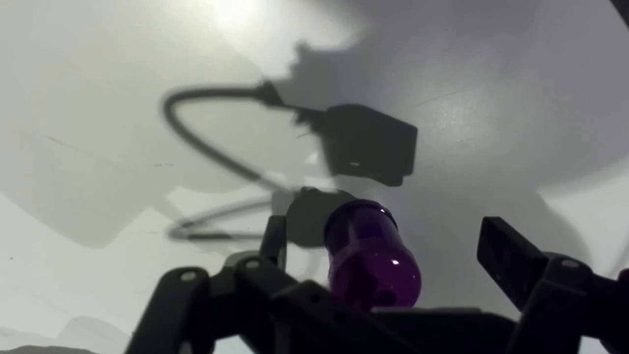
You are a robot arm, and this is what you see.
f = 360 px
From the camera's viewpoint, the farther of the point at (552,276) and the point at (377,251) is the point at (377,251).
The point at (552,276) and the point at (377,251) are 76 mm apart.
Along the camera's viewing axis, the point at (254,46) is 184 mm out.
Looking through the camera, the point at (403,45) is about 185 mm away.
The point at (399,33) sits 183 mm from the camera.
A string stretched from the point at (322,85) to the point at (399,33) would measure 47 mm.
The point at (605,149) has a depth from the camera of 211 mm.
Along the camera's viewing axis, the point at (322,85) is 192 mm out.
